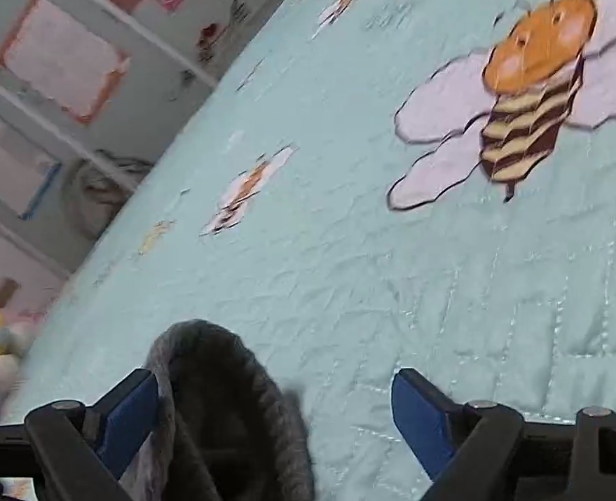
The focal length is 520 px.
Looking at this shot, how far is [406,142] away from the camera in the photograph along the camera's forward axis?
0.905 feet

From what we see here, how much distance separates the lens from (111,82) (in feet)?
7.50

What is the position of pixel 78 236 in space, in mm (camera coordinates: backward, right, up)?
(-2639, -1236, 79)

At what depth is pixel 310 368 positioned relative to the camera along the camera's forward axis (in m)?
0.22

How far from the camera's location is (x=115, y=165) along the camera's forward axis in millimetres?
2486

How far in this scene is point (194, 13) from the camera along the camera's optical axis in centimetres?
216.7

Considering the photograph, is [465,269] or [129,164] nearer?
[465,269]

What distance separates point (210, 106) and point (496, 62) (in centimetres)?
108.0

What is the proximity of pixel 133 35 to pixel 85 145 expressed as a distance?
611mm

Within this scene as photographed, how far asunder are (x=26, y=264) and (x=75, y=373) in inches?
87.82

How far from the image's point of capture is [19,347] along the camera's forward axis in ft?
5.05

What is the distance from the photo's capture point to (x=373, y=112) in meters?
0.34

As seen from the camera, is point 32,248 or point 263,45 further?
point 32,248

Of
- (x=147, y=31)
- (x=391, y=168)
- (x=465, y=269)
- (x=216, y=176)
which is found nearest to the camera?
(x=465, y=269)

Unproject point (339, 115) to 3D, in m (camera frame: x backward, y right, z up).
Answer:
(-0.403, 0.025, 0.106)

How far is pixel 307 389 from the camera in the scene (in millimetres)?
216

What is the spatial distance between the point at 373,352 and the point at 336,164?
180 mm

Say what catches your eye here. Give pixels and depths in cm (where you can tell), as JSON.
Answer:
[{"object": "glass-door cabinet", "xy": [53, 43]}, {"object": "bedspread", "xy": [558, 289], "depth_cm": 13.7}]
